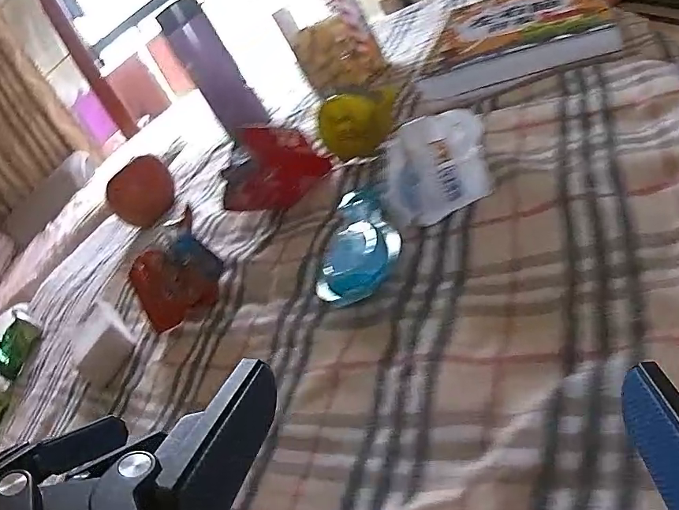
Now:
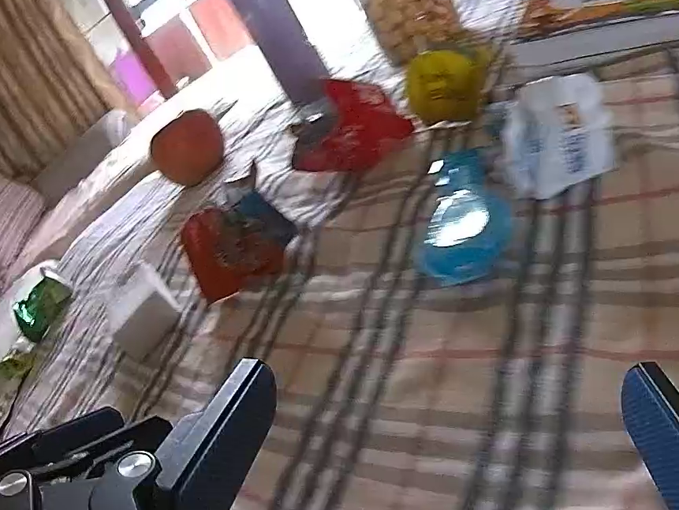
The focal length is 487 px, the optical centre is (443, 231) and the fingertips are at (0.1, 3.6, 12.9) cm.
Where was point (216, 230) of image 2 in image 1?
[159, 269]
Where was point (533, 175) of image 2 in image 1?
[414, 205]
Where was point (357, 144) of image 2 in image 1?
[278, 184]
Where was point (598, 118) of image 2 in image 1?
[469, 149]
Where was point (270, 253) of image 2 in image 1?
[205, 287]
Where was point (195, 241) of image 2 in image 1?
[143, 279]
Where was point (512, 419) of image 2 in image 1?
[387, 418]
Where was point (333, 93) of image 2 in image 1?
[252, 140]
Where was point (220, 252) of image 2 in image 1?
[165, 288]
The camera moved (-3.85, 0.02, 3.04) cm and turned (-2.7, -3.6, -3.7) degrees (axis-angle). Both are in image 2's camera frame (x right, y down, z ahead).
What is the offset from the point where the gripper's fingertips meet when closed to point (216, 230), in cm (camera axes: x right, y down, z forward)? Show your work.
Match in image 1: (159, 269)
Lens distortion: too large to triangulate
Estimated depth ≈ 27.5 cm
Right of the camera ≈ -13.9 cm
Down from the camera ≈ 0.0 cm
Offset = (right, down, depth) - fingertips = (-13.9, 0.0, 27.5) - (0.1, 3.6, 12.9) = (-14.0, -3.6, 14.6) cm
Is that point where the fingertips would close? no
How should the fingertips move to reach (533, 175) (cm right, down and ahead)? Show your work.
Match in image 1: (414, 205)
Lens distortion: small
With the camera's turn undone = (414, 205) rotated by (2.7, 3.6, 3.7) degrees = (447, 181)
Disparity in x = 447 - 533 = -86 px
Pixels from centre = 447 - 443 = 4 px
Depth = (focal length × move right - pixels from centre × move ahead) / disparity = (487 × (-3.85) - 4 × 3.04) / (-86) = (-1874.95 - 12.16) / (-86) = -1887.11 / (-86) = 21.9 cm
Right of the camera = (x - centre x) × depth / focal length = (533 - 443) × 21.9 / 487 = 4.0 cm
Down from the camera = (y - centre y) × depth / focal length = (175 - 231) × 21.9 / 487 = -2.5 cm
Offset = (right, down, depth) - fingertips = (4.0, -2.5, 21.9) - (0.1, 3.6, 12.9) = (3.9, -6.1, 9.0) cm
Is that point where the fingertips would close? no
